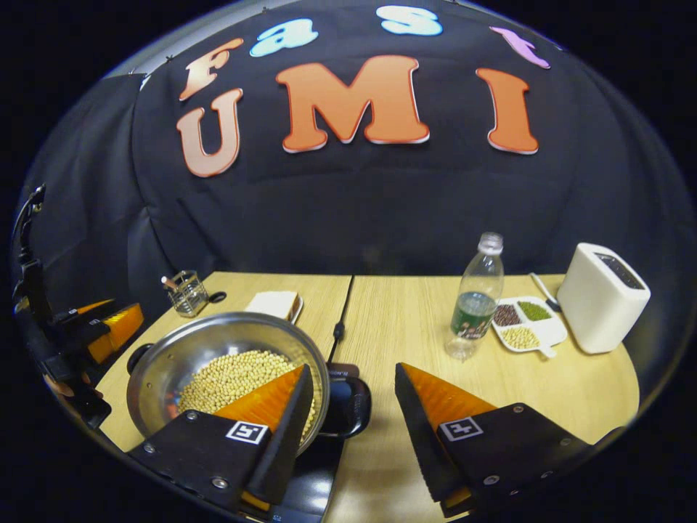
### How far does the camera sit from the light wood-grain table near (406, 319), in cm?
Roughly 43.6 cm.

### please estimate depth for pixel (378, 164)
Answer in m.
Roughly 0.515 m.

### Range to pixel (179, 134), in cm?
Roughly 44.9 cm.

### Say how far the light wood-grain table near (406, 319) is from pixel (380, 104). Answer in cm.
Roughly 55.0 cm.

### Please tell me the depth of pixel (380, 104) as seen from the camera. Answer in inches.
Roughly 16.7 in.

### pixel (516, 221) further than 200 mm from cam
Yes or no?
Yes.

